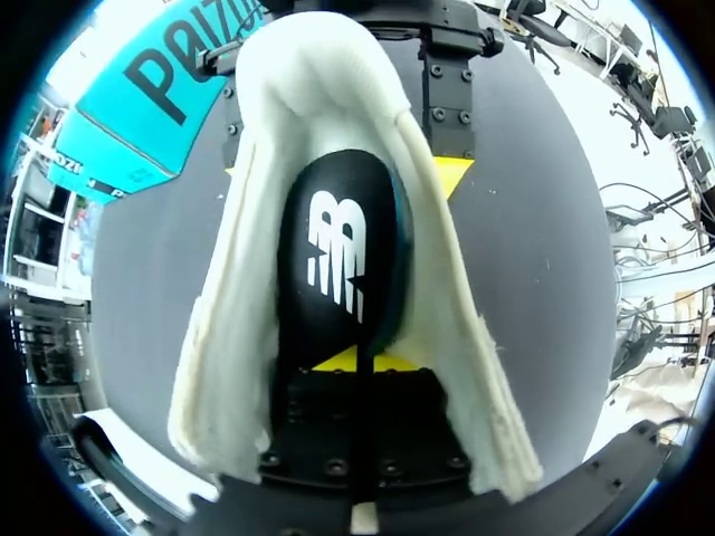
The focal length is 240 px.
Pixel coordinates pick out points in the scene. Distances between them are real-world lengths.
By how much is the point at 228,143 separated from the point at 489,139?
0.597 ft

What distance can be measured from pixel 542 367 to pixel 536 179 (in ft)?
0.473

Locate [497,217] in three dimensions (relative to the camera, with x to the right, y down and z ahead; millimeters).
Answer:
(92, -31, 140)

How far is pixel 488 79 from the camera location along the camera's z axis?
0.529 ft

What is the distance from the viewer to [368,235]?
0.314ft

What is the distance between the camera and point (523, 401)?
0.117 m

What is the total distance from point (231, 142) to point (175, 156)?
0.157 metres

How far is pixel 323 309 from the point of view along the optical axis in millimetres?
99

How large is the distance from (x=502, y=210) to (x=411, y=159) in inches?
4.37

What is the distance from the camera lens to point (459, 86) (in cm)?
7.4

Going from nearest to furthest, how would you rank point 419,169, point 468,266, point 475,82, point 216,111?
point 419,169 → point 468,266 → point 475,82 → point 216,111

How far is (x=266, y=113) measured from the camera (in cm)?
6.2

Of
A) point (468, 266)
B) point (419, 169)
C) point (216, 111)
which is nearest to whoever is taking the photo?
point (419, 169)

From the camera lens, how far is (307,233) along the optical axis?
3.89 inches

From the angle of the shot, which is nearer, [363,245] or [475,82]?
[363,245]

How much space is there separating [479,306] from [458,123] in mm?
106

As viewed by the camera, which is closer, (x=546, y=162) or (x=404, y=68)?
(x=546, y=162)

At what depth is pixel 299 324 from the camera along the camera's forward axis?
10.0 cm

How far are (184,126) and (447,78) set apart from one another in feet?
0.824

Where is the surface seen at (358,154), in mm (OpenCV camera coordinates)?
(-2, -48, 97)

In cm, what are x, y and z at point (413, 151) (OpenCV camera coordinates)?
(1.5, -3.3, 6.4)

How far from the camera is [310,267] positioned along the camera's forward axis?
0.322ft

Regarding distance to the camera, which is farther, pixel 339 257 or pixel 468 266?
pixel 468 266
